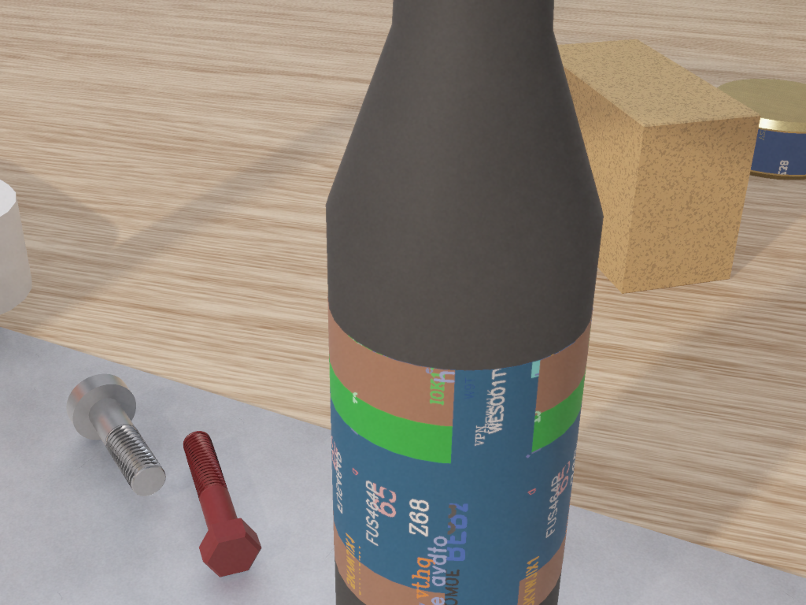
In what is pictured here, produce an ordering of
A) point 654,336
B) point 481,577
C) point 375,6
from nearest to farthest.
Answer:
point 481,577 → point 654,336 → point 375,6

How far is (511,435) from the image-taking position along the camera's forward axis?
0.227 metres

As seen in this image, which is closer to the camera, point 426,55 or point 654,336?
point 426,55

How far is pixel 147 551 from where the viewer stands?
1.094 feet

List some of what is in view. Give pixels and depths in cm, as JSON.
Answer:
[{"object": "bolt", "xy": [225, 530], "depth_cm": 32.0}]

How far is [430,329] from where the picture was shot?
0.213 m

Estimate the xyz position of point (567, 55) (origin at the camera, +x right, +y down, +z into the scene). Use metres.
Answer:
(0.084, -0.125, 0.540)

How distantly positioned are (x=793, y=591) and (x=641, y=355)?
0.480 feet

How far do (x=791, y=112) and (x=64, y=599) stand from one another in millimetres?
482

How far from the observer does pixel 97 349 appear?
17.76 inches

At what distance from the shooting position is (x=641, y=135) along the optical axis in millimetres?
459

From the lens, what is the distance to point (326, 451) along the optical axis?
0.378m

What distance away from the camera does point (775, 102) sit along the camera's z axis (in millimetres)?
627

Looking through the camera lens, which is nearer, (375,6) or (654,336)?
(654,336)

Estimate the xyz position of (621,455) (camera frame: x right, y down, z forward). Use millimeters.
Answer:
(81, 57, 393)

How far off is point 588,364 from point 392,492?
0.224 m

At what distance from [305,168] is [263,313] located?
0.165 m

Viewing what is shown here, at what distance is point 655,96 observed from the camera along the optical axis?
488 mm
